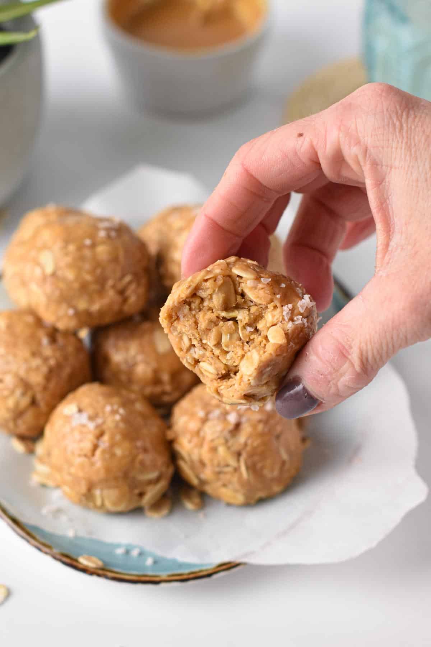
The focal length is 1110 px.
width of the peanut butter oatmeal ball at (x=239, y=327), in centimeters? 3.6 centimeters.
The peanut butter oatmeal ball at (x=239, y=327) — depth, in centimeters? 28.7 centimeters.
